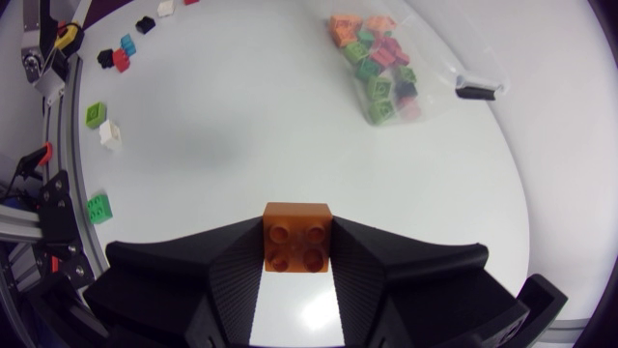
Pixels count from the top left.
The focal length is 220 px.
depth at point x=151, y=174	0.236 meters
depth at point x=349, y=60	0.328 meters
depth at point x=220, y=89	0.287 meters
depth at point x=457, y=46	0.448 meters
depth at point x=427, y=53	0.150 meters
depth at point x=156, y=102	0.263 meters
